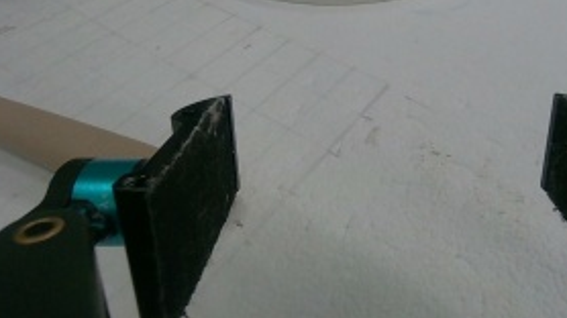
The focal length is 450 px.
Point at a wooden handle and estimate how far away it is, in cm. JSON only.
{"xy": [47, 139], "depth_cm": 15.9}
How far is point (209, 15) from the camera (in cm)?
24.1
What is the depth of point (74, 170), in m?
0.07
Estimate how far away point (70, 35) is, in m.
0.23
